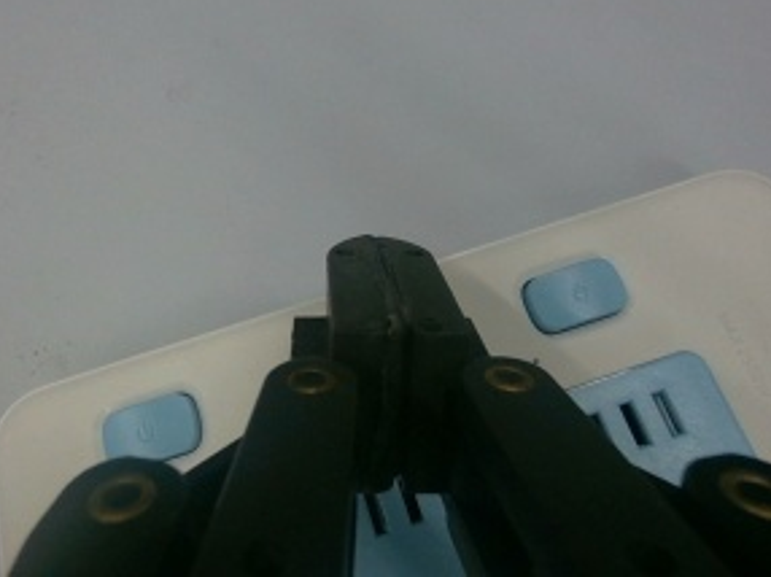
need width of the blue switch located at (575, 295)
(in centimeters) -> 1.1cm, roughly.
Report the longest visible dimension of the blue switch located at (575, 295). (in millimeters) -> 18mm or so.
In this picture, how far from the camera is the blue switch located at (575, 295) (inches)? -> 4.3in, roughly.
